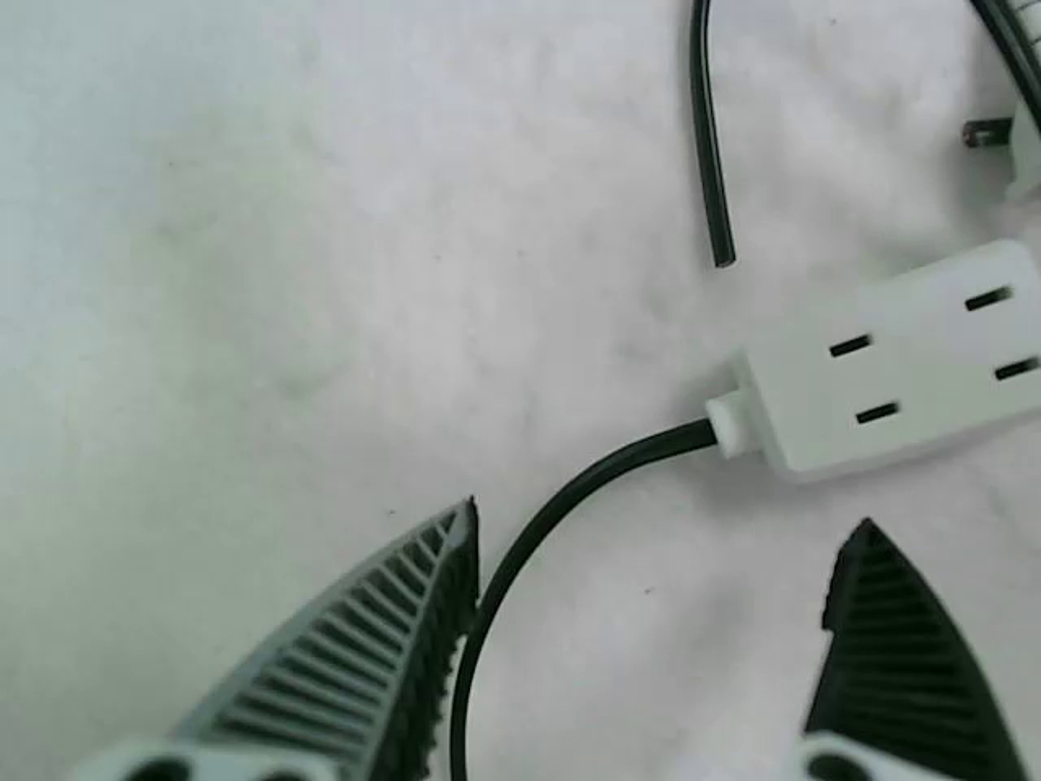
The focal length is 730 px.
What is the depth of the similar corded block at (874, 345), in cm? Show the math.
Physical size ≈ 2.9 cm
Endpoints: (857, 286), (906, 456)
Apparent size = √((906 - 857)² + (456 - 286)²) = 177 px
Distance = focal length × physical size / apparent size = 730 × 2.9 / 177 = 12.0 cm
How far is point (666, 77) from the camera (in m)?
0.146
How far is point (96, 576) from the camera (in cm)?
16.9
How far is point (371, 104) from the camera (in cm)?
16.0
